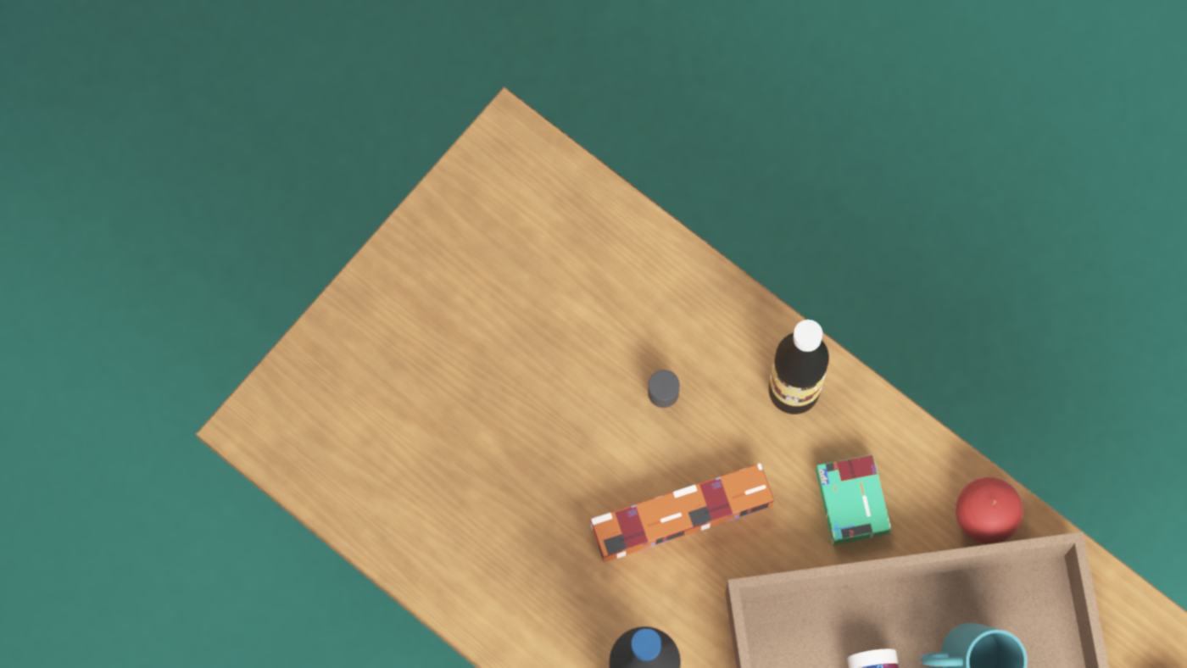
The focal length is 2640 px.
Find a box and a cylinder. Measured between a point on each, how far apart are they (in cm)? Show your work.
Box: pixel (853, 499), depth ≈ 300.6 cm
Cylinder: pixel (663, 388), depth ≈ 303.5 cm
Gap across the image ≈ 24.9 cm
Depth gap = 303.5 − 300.6 = 2.9 cm
Straight-line distance = √(gap across the image² + depth gap²) = √(24.9² + 2.9²) = 25.1 cm
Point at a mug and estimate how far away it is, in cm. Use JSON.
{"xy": [978, 648], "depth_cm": 296.1}
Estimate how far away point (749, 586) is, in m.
2.931
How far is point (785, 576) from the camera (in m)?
2.933
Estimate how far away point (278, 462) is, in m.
3.052
